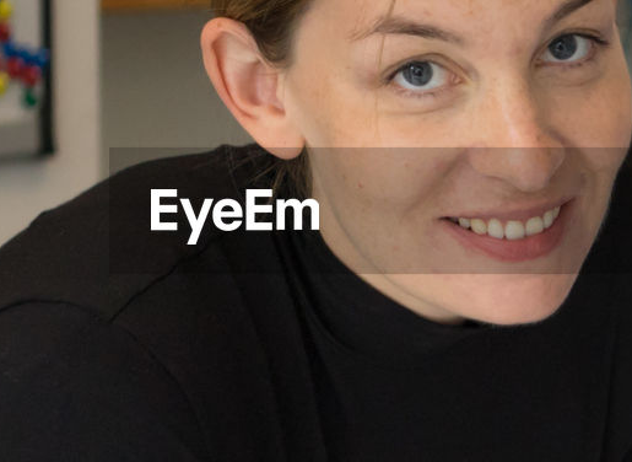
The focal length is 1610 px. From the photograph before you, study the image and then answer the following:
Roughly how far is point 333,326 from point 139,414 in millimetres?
153

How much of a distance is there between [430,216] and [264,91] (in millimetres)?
125

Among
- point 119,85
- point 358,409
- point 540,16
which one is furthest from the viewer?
point 119,85

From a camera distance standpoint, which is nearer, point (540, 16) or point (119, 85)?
point (540, 16)

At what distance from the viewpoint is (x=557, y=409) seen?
992 mm

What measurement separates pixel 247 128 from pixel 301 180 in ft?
0.16

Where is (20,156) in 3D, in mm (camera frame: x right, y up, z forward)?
(-262, 66, 1428)

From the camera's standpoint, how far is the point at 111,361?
2.72ft

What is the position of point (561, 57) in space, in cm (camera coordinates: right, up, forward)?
(13, 9, 82)

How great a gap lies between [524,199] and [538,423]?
0.21 meters

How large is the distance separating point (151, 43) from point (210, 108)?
0.11 m

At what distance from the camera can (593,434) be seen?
1.01m

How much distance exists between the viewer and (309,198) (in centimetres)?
94

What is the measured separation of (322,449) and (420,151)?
0.64 ft

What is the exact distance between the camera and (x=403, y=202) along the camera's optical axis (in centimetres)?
84

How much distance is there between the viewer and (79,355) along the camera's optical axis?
824 mm

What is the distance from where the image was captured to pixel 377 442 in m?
0.94

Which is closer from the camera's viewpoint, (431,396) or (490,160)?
(490,160)

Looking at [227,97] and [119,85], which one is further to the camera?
[119,85]

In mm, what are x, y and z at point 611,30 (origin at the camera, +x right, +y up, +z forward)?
(155, 105, 837)

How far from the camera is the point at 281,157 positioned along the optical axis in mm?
927

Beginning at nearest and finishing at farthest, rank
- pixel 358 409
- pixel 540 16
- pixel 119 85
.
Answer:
pixel 540 16, pixel 358 409, pixel 119 85

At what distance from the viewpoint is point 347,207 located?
0.88 m
